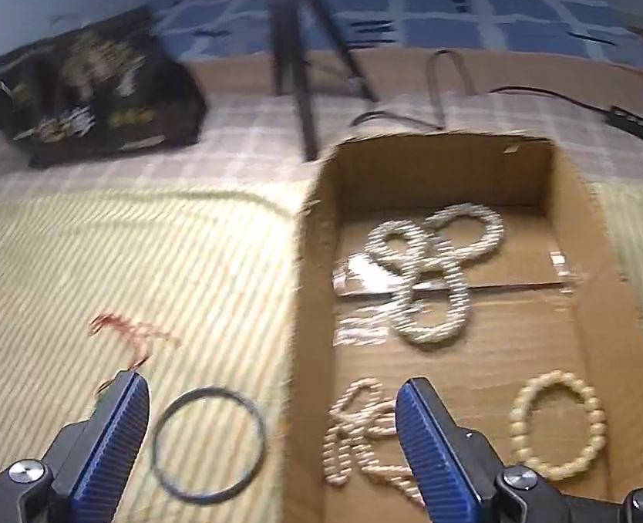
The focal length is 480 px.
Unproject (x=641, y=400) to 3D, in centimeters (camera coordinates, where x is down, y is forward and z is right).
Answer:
(6.8, 18.9, 16.0)

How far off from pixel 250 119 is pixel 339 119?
9.3 cm

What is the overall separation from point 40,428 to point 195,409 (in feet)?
0.381

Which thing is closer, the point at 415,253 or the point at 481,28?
the point at 415,253

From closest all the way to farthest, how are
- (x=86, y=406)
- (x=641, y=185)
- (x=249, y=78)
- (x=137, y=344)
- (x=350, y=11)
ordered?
(x=86, y=406) < (x=137, y=344) < (x=641, y=185) < (x=249, y=78) < (x=350, y=11)

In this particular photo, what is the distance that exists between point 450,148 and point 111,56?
1.058 feet

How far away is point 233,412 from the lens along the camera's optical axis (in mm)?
267

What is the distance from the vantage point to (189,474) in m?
0.244

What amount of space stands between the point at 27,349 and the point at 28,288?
0.067 m

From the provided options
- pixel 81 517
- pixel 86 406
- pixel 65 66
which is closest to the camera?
pixel 81 517

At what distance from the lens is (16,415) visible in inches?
10.84

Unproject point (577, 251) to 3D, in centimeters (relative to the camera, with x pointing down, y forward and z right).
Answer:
(-0.6, 27.4, 16.5)

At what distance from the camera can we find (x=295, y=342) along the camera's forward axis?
0.225 metres

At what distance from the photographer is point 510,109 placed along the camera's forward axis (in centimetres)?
43.0

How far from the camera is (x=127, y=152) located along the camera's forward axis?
46.5 centimetres

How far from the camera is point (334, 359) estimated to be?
27.7 cm

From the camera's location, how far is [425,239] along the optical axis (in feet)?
1.026

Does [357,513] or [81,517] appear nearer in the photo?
[81,517]

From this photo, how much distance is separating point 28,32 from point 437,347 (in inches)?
32.55

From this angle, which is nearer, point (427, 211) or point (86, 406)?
point (86, 406)

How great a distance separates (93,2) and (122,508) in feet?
3.129

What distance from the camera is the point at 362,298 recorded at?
0.301 metres

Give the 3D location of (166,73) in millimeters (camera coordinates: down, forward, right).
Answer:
(-178, 406, -143)
